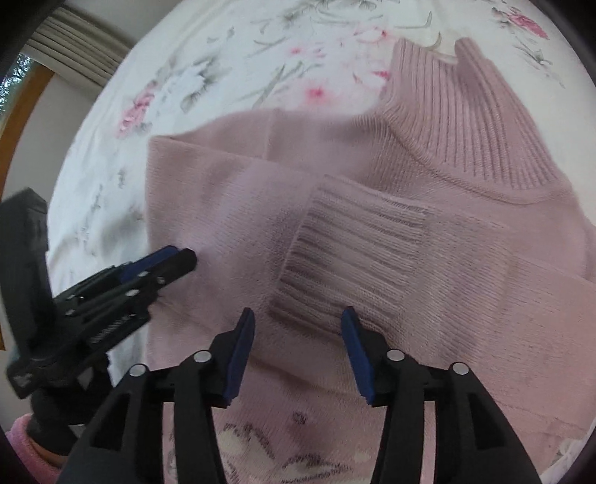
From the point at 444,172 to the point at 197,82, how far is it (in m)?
0.281

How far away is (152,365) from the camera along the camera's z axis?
0.163 metres

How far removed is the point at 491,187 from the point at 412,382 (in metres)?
0.132

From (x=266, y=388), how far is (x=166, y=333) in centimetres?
9.8

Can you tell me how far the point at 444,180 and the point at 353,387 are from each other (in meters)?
0.141

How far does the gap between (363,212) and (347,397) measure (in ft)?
0.379

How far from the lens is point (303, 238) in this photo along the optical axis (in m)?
0.142

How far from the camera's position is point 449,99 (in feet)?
0.384

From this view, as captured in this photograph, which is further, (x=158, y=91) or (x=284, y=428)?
(x=158, y=91)

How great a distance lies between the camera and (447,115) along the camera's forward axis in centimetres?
11.7

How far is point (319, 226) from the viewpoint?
0.140m

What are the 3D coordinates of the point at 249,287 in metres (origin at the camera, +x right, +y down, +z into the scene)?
(-0.033, 0.023, 0.149)

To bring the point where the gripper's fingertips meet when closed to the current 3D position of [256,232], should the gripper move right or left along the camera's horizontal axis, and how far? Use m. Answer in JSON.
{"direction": "left", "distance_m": 0.030}

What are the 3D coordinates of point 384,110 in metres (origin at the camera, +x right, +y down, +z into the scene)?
(0.051, -0.086, 0.111)

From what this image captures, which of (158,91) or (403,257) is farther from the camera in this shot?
(158,91)

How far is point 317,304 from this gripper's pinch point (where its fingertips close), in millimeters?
13

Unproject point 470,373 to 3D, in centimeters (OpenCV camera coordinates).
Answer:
(6.4, 4.5, 5.9)

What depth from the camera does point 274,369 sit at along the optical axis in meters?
0.136

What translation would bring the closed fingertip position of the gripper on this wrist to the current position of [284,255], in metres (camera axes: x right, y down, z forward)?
(-0.011, -0.035, 0.015)

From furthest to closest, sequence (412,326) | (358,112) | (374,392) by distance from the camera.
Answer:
(358,112) → (412,326) → (374,392)

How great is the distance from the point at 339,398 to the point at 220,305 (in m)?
0.103

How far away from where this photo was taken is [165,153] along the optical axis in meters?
0.155

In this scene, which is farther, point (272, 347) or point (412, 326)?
point (272, 347)

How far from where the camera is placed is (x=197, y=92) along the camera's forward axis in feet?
0.643

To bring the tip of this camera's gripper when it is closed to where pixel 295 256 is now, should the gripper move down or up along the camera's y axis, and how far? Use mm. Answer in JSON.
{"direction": "up", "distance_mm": 34}

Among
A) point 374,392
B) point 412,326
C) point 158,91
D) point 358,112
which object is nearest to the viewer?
point 374,392

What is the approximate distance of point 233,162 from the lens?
16.2cm
